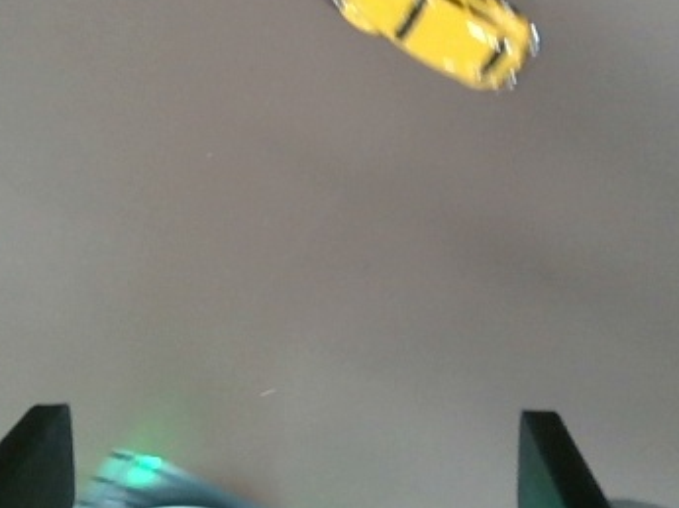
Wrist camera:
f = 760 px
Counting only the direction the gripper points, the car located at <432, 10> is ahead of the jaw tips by 233 millimeters.
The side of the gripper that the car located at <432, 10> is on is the right.
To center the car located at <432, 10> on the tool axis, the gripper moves 54 millimeters right and 104 millimeters up.
